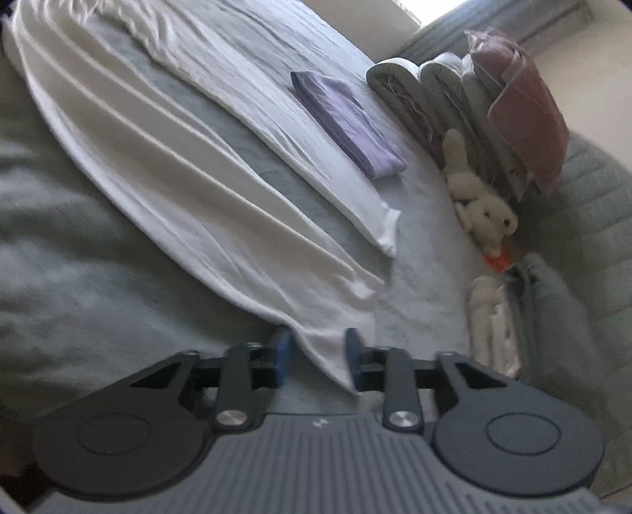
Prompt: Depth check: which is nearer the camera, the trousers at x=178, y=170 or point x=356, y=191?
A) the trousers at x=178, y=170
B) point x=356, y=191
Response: A

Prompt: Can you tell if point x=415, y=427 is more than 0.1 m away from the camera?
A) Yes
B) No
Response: B

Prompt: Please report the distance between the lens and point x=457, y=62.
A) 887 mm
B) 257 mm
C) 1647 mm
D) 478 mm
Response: A

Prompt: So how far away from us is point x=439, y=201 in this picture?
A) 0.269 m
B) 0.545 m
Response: B

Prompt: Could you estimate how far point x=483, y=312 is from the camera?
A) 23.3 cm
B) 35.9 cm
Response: B

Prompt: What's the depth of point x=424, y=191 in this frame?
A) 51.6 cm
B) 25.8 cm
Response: A

